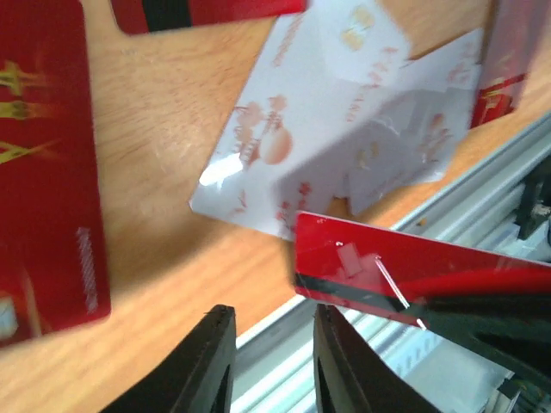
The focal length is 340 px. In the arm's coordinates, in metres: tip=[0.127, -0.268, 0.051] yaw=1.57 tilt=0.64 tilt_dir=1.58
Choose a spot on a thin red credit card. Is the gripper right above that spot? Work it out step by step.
Thin red credit card: pixel (355, 266)
Where the gripper would land: (221, 267)
Error right in the picture ≈ 0.043 m
Error up in the picture ≈ -0.003 m
Picture right, in the arm's axes = (cos(yaw), sin(yaw)) = (cos(1.57), sin(1.57)) = (0.001, 1.000)
Picture up, in the arm's axes = (-sin(yaw), cos(yaw)) = (-1.000, 0.001)
Move = error right × picture right + error up × picture up = 0.043 × (0.001, 1.000) + (-0.003) × (-1.000, 0.001) = (0.003, 0.043) m
Goal = tip + move = (0.127, -0.268) + (0.003, 0.043) = (0.130, -0.225) m
Length of the move = √(0.003² + 0.043²) = 0.043 m
Lined up (within 0.02 m)? 0.043 ≥ 0.02, so no
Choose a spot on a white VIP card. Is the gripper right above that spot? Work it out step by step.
White VIP card: pixel (366, 49)
Where the gripper would land: (221, 267)
Error right in the picture ≈ 0.058 m
Error up in the picture ≈ 0.070 m
Picture right, in the arm's axes = (cos(yaw), sin(yaw)) = (cos(1.57), sin(1.57)) = (0.001, 1.000)
Picture up, in the arm's axes = (-sin(yaw), cos(yaw)) = (-1.000, 0.001)
Move = error right × picture right + error up × picture up = 0.058 × (0.001, 1.000) + 0.070 × (-1.000, 0.001) = (-0.070, 0.058) m
Goal = tip + move = (0.127, -0.268) + (-0.070, 0.058) = (0.057, -0.210) m
Length of the move = √((-0.070)² + 0.058²) = 0.091 m
Lined up (within 0.02 m)? 0.091 ≥ 0.02, so no
